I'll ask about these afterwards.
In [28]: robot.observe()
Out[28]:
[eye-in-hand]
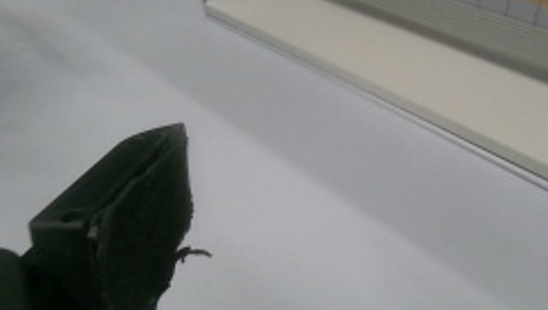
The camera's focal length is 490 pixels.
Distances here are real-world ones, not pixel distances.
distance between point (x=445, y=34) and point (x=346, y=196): 18.0 cm.
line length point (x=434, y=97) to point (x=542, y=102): 6.8 cm.
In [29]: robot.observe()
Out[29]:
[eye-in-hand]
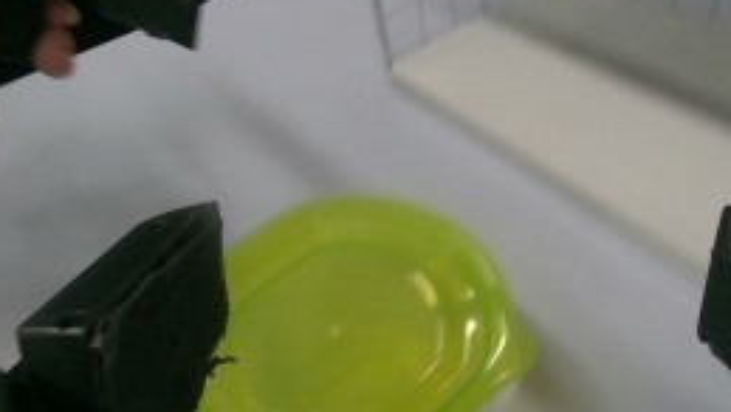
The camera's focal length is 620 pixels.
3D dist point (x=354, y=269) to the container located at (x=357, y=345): 2.8 cm.
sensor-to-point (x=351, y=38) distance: 42.6 cm.
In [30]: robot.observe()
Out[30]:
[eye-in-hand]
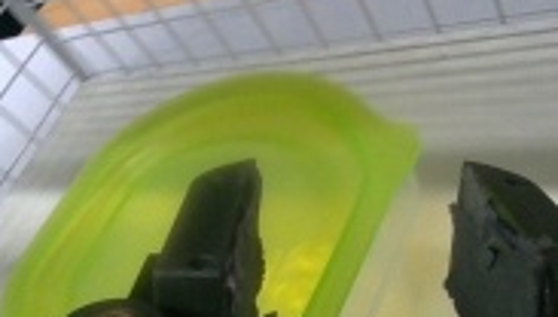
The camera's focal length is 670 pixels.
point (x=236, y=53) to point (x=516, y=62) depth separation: 9.4 cm.
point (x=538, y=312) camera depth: 7.4 cm.
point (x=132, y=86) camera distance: 34.7 cm.
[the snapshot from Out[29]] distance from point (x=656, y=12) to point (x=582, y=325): 22.0 cm.
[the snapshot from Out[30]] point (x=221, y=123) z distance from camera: 18.9 cm.
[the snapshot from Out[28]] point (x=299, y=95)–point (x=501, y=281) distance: 18.2 cm.
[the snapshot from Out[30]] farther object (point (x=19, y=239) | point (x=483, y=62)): Point (x=19, y=239).
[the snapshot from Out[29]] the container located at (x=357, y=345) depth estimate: 18.6 cm.
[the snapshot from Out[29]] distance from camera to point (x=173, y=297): 7.8 cm.
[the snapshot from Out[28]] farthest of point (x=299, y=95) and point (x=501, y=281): Point (x=299, y=95).
